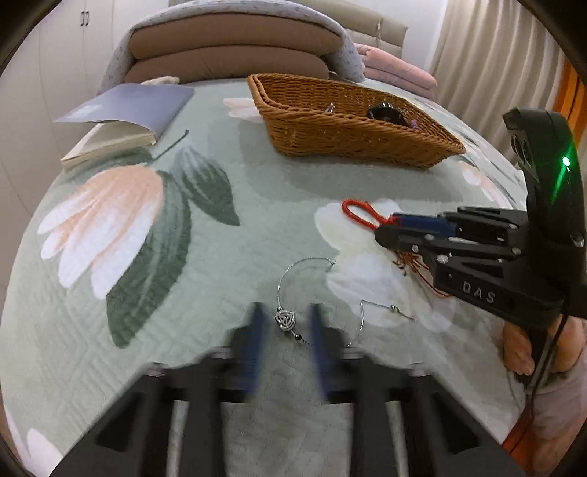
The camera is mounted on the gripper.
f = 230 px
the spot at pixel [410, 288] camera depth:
15 centimeters
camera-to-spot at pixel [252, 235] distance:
16 centimeters
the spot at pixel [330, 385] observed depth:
7 centimeters
